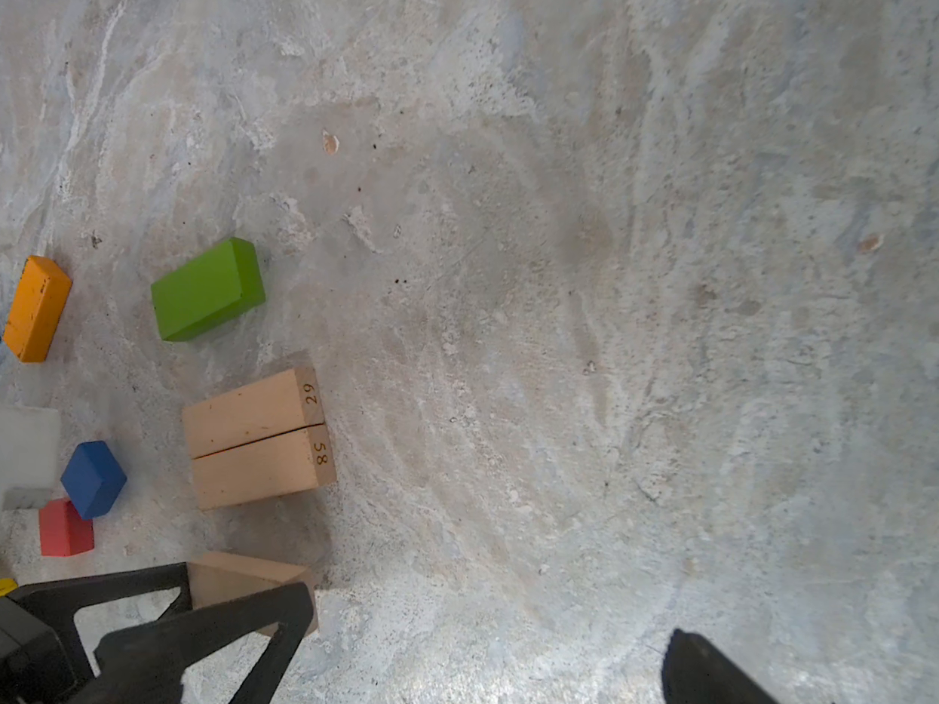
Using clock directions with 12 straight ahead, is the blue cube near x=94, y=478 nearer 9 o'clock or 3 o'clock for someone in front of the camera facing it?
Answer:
3 o'clock
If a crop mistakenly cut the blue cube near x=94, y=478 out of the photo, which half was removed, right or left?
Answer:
left
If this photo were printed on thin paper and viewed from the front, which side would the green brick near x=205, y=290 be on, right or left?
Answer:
left
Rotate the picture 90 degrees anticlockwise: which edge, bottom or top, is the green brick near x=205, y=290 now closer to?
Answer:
bottom
